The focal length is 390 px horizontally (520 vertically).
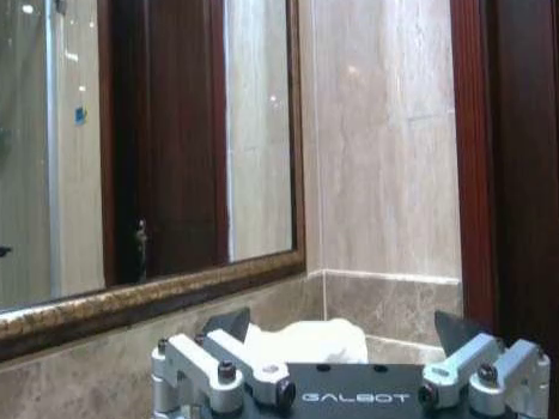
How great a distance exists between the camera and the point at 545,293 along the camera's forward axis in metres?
0.82

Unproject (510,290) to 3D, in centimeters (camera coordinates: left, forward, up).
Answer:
(-54.1, 85.3, -14.3)

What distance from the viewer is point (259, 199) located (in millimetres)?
1236

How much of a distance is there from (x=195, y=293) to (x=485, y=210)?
2.016 feet

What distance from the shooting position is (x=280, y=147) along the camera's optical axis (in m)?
1.19

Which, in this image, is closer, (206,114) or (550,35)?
(550,35)

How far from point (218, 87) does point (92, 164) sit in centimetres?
82.8

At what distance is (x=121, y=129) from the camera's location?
1753mm

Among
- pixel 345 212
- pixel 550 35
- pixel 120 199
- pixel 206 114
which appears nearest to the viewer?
pixel 550 35

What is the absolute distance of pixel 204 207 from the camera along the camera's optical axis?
1.50m

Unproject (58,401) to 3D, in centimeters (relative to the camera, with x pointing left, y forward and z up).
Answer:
(30.4, 57.9, -19.9)

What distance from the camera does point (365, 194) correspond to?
100.7cm

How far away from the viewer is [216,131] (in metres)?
1.33

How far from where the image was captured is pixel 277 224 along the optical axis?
3.934 feet

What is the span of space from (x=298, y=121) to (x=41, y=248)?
68.19 inches

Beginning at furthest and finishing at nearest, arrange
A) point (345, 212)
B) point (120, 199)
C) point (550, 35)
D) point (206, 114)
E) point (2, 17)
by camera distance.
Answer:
point (2, 17) > point (120, 199) > point (206, 114) > point (345, 212) > point (550, 35)

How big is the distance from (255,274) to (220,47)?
0.71 meters

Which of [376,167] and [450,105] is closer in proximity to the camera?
[450,105]

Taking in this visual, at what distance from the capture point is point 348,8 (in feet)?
3.42

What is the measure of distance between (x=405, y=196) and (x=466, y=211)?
15.7 centimetres

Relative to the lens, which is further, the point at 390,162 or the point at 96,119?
the point at 96,119

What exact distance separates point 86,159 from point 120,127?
25.6 centimetres

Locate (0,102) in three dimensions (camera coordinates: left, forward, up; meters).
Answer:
(1.413, 2.123, 0.414)
